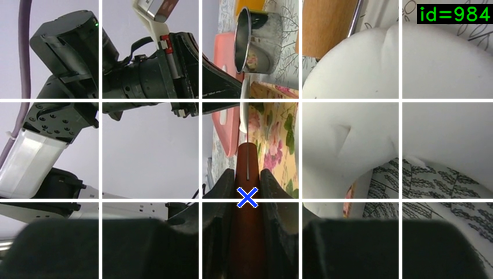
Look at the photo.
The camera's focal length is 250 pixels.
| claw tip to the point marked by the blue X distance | 33 mm |
